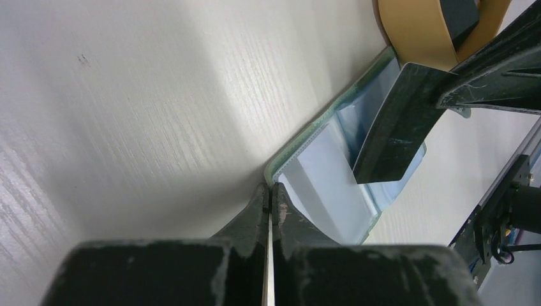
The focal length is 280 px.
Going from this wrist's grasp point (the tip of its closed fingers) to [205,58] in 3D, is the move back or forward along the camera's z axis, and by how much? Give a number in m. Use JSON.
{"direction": "back", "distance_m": 0.022}

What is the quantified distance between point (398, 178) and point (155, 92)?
175 mm

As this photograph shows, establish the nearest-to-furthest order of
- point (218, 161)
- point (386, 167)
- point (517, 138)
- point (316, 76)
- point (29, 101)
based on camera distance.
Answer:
1. point (29, 101)
2. point (218, 161)
3. point (316, 76)
4. point (386, 167)
5. point (517, 138)

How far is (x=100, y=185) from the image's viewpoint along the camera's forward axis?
108 millimetres

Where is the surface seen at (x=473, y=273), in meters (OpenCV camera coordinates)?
(0.254, 0.154, 0.349)

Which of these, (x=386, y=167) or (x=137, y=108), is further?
(x=386, y=167)

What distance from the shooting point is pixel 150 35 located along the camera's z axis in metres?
0.113

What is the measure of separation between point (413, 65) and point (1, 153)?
18.3cm

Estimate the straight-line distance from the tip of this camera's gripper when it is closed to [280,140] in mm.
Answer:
28

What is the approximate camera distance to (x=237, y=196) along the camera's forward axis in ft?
0.471

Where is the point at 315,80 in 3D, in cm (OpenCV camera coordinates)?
(2.5, -4.5, 16.8)

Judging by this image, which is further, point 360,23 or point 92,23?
point 360,23

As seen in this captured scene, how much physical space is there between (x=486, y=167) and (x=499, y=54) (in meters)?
0.272

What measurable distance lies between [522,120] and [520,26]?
392mm

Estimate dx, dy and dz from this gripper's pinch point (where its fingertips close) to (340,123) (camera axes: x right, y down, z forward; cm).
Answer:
(4.4, -3.8, 2.7)

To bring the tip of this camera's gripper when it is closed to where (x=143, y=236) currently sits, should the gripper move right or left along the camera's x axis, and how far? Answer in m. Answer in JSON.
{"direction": "left", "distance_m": 0.055}

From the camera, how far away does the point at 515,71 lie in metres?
0.151

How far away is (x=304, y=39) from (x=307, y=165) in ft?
0.242

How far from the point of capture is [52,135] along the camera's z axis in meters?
0.097

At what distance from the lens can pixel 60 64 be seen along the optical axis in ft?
0.318

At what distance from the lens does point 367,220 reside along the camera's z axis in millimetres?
206

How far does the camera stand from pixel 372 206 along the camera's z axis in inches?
8.14

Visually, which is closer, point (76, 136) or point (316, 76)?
point (76, 136)

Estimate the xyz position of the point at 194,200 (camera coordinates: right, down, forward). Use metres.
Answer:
(-0.038, 0.022, 0.130)

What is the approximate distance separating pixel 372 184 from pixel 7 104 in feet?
0.655

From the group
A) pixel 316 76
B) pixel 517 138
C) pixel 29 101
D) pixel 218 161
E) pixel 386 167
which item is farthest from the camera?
pixel 517 138

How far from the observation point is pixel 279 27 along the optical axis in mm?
149
